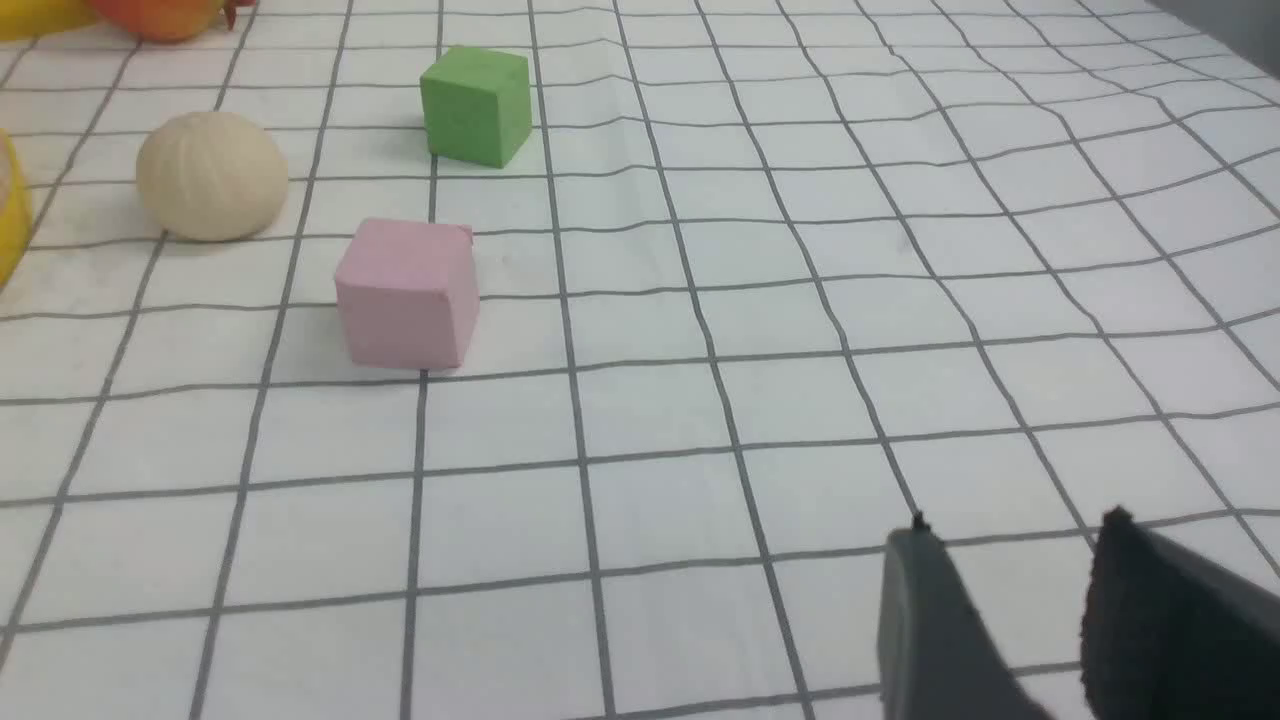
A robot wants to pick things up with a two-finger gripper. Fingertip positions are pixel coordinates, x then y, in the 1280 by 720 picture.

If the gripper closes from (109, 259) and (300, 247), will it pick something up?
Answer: No

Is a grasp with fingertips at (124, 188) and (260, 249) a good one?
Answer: Yes

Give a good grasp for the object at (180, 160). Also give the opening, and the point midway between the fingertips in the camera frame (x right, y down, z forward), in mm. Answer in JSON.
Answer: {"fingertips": [[129, 232], [310, 174]], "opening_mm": 69, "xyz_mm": [-166, -66, 347]}

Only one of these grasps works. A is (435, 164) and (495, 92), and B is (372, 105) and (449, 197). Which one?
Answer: A

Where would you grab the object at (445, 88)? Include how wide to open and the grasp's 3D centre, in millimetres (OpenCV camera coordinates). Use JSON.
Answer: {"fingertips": [[393, 118], [562, 145]], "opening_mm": 78, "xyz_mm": [-79, -107, 396]}

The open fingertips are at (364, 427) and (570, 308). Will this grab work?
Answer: No

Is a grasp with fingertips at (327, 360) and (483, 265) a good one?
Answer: Yes

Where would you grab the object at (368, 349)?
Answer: [[328, 308], [505, 319]]

